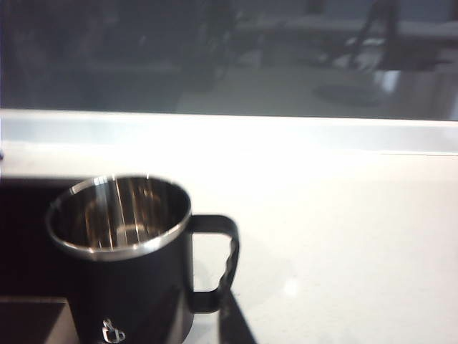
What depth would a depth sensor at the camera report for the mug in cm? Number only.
23.4
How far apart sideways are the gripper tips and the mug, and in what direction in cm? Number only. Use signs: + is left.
+7.2
